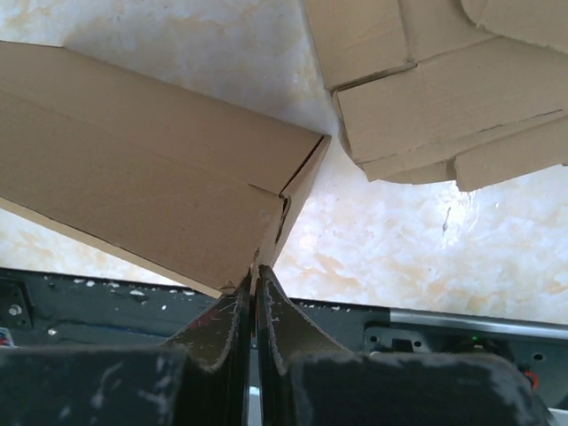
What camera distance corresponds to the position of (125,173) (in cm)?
15.5

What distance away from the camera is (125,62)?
0.340 m

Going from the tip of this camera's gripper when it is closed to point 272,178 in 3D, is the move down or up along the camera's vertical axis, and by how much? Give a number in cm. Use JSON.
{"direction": "up", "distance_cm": 3.8}

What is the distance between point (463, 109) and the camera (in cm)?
27.5

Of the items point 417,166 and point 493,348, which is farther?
point 493,348

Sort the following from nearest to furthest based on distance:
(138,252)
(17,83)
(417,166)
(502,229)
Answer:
1. (138,252)
2. (17,83)
3. (417,166)
4. (502,229)

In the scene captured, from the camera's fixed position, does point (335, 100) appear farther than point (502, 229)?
No

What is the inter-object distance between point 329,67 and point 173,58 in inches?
5.62

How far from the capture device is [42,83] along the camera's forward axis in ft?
0.675

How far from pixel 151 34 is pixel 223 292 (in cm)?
29.8

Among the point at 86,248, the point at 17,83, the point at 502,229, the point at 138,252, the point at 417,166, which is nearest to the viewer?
the point at 138,252

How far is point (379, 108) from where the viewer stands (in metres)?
0.280

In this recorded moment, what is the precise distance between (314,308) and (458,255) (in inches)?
5.65

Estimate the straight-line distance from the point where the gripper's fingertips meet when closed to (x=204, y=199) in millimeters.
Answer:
35

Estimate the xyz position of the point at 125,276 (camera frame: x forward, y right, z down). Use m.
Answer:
(0.427, -0.180, 0.072)

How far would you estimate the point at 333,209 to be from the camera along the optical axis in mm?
350

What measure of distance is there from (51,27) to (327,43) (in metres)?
0.260

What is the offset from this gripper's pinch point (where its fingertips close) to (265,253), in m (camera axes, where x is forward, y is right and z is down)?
(0.004, 0.004, -0.005)

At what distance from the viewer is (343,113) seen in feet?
0.926

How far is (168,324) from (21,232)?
0.205m

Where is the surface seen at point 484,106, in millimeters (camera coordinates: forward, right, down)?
(271, 139, -74)

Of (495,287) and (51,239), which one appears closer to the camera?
(495,287)

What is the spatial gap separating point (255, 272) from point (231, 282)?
0.012 meters

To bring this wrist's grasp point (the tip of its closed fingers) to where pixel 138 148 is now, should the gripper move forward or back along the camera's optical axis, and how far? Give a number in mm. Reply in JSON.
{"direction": "forward", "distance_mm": 22}

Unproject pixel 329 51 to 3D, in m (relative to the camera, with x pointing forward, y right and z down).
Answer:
(0.274, 0.032, -0.115)

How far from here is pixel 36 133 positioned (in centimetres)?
16.0

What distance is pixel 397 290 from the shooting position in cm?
36.6
